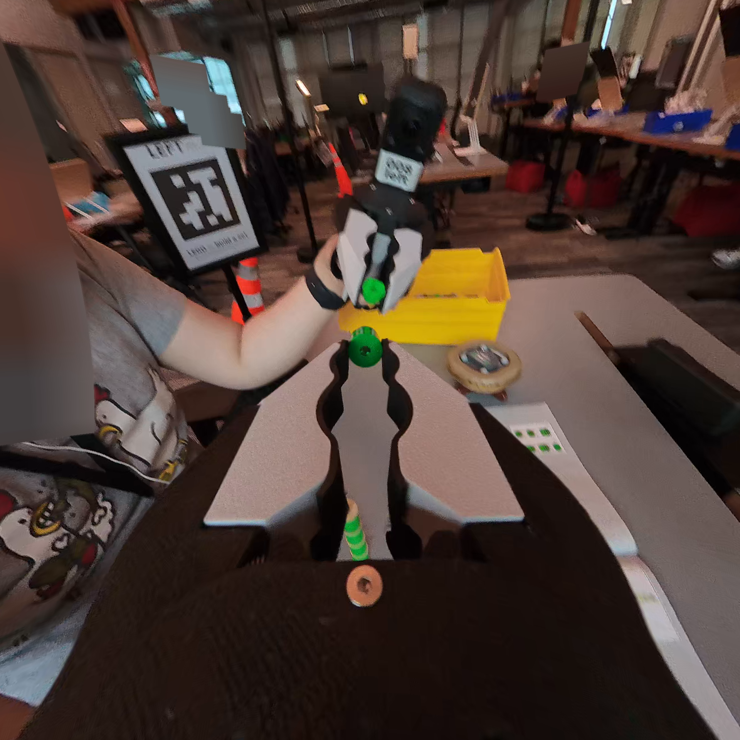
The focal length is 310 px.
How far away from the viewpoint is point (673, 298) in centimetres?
184.4

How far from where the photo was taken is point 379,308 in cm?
22.1

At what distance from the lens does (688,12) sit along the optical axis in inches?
179.15

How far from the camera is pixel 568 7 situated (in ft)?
14.96

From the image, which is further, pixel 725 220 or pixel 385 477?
pixel 725 220

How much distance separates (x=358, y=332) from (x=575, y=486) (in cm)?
34.1

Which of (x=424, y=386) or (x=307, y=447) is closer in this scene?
(x=307, y=447)

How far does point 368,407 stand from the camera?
1.559 ft

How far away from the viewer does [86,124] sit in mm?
4964

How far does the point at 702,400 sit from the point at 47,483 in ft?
2.32

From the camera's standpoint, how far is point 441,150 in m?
1.99

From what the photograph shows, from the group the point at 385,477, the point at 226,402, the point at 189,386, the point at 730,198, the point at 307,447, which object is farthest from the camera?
the point at 730,198

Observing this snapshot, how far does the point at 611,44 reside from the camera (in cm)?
483.9

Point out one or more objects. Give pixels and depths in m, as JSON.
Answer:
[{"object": "finished striped bamboo stalk", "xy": [355, 534], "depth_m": 0.265}, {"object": "table", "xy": [581, 360], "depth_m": 0.503}]

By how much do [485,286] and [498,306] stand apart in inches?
8.06

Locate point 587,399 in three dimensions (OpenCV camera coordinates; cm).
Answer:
(30.7, 4.2, 43.9)

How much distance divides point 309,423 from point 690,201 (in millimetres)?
3680

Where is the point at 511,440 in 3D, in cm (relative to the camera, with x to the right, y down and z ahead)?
(3.7, 1.9, 8.2)
